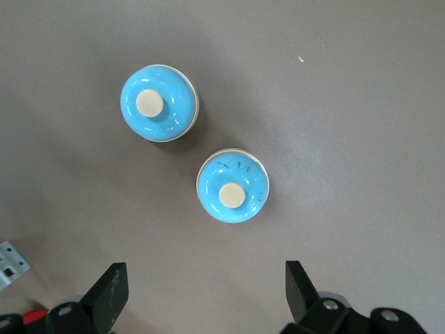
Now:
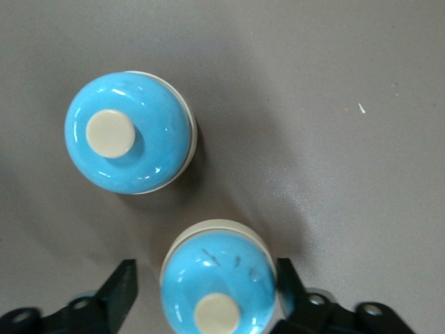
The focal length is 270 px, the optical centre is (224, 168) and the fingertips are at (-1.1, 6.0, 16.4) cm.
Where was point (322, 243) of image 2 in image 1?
[291, 152]
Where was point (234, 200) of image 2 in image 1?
[230, 135]
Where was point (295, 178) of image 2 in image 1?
[266, 113]
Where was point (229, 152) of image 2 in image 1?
[220, 105]
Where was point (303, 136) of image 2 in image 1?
[266, 85]
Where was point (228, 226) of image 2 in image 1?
[229, 150]
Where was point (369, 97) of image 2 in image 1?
[304, 51]
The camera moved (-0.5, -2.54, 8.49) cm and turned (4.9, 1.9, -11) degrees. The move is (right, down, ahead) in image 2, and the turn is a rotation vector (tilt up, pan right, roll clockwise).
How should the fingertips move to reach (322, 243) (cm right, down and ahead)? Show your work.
Same point in image 1: (291, 152)
Lens distortion: small
Corrected for the turn = (291, 152) rotated by (-4.9, -1.9, 11) degrees = (281, 187)
Shift in y = 187 - 243 = -56 px
Pixels from centre = 187 - 168 = 19 px
Depth = (focal length * move down - pixels from centre * move ahead) / shift = (270 * (-2.54) - 19 * 8.49) / (-56) = (-685.8 - 161.31) / (-56) = -847.11 / (-56) = 15.1 cm
Right of the camera = (x - centre x) * depth / focal length = (322 - 224) * 15.1 / 270 = 5.5 cm
Down from the camera = (y - centre y) * depth / focal length = (243 - 168) * 15.1 / 270 = 4.2 cm
From the fingertips = (right, down, depth) - fingertips = (5.5, 4.2, 15.1) - (-1.1, 6.0, 16.4) = (6.6, -1.8, -1.3) cm
Would closing now pinch that exact spot? no
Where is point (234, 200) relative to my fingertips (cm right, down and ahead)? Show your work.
Same point in image 1: (230, 135)
Lens distortion: small
Corrected for the turn = (230, 135) rotated by (-4.9, -1.9, 11) degrees = (225, 159)
Shift in y = 159 - 200 = -41 px
Pixels from centre = 159 - 168 = -9 px
Depth = (focal length * move down - pixels from centre * move ahead) / shift = (270 * (-2.54) - (-9) * 8.49) / (-41) = (-685.8 - (-76.41)) / (-41) = -609.39 / (-41) = 14.9 cm
Right of the camera = (x - centre x) * depth / focal length = (234 - 224) * 14.9 / 270 = 0.6 cm
Down from the camera = (y - centre y) * depth / focal length = (200 - 168) * 14.9 / 270 = 1.8 cm
From the fingertips = (right, down, depth) - fingertips = (0.6, 1.8, 14.9) - (-1.1, 6.0, 16.4) = (1.7, -4.2, -1.5) cm
Would closing now pinch that exact spot? no
